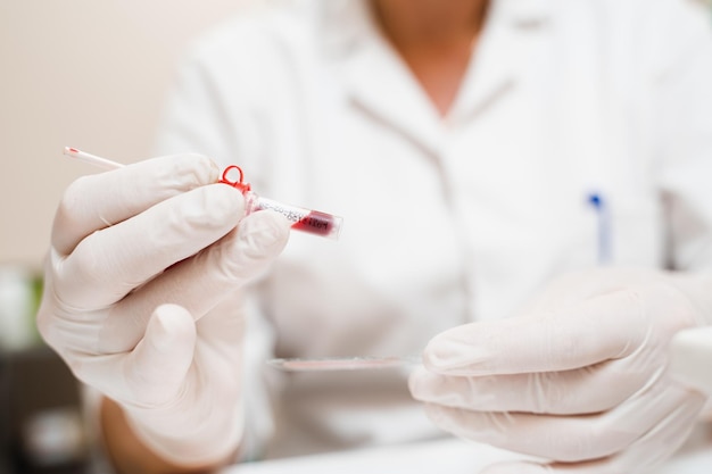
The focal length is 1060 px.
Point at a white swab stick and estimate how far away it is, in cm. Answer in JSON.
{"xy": [92, 159], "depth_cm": 53.9}
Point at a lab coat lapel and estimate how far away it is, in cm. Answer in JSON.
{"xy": [391, 93], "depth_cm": 80.1}
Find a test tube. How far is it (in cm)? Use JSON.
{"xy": [250, 199], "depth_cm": 55.3}
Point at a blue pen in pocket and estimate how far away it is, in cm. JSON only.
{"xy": [602, 226], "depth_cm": 79.0}
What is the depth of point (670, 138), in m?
0.80
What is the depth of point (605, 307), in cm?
56.8
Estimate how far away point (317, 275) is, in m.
0.77
